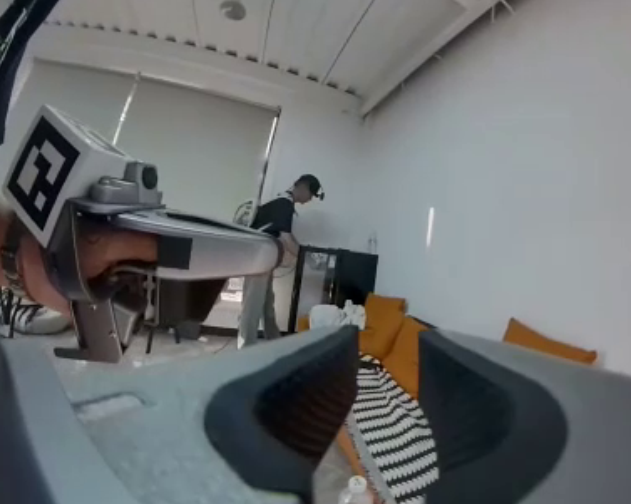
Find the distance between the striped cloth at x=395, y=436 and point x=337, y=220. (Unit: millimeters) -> Close to 2408 mm.
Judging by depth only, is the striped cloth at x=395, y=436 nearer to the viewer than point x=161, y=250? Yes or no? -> No.
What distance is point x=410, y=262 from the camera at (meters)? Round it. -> 1.85 m.
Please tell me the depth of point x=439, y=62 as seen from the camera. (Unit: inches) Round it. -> Somewhere near 63 in.
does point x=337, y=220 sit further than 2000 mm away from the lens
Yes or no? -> Yes.
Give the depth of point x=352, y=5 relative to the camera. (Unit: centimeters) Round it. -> About 144 cm.
